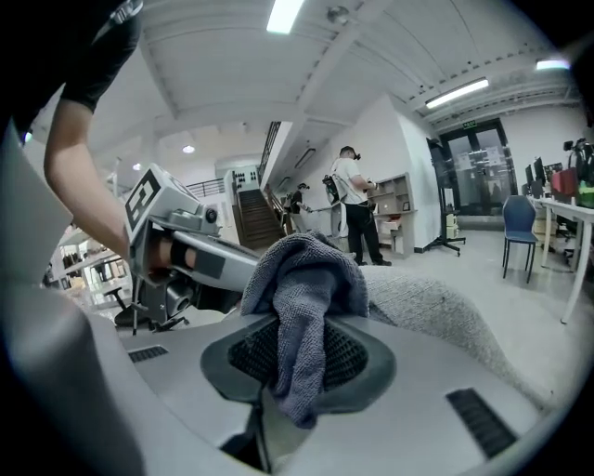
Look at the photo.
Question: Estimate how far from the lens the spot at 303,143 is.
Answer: I'd say 3.535 m.

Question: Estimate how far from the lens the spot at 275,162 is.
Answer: I'd say 3.863 m.

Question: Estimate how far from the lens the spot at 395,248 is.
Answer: I'd say 2.123 m.

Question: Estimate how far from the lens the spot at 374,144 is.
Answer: I'd say 2.270 m.

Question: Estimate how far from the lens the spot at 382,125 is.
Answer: I'd say 1.956 m.

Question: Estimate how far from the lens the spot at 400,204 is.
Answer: I'd say 2.136 m.

